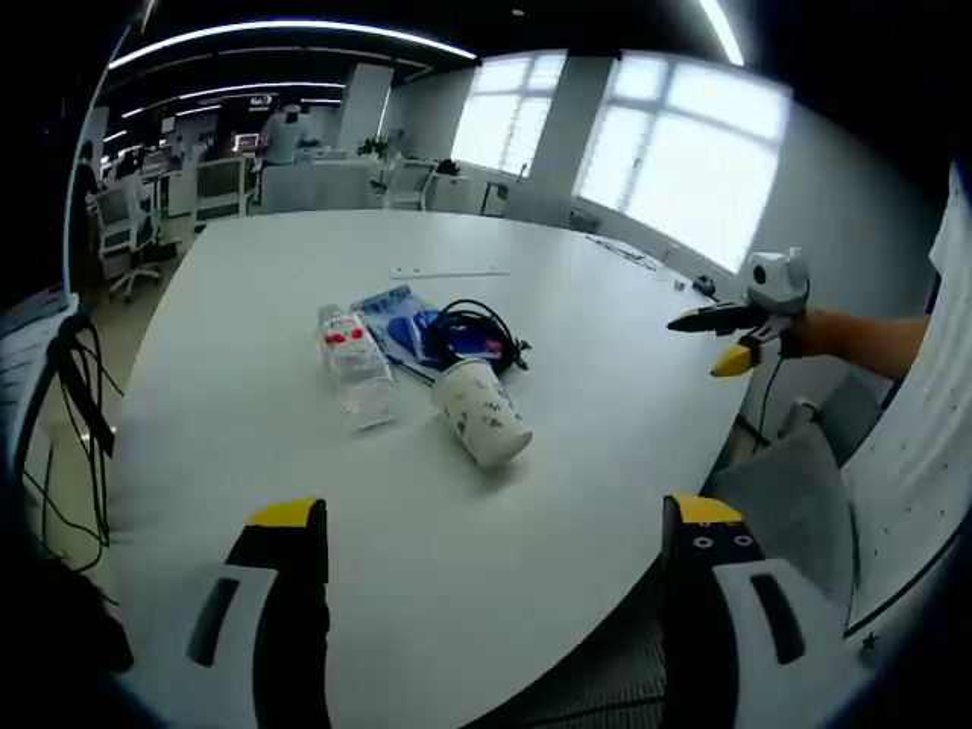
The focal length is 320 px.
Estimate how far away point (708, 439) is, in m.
0.41
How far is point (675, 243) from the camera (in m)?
2.18
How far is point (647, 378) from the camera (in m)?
0.51
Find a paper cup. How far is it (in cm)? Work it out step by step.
Location: (483, 418)
Opposite edges: (450, 367), (512, 456)
Size in the image = √((512 − 450)² + (456 − 367)²) = 108 px
Real size ≈ 9.3 cm
Distance = focal length × real size ÷ size in the image = 320 × 9.3 ÷ 108 = 27.6 cm
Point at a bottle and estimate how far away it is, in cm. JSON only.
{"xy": [356, 363], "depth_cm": 28.1}
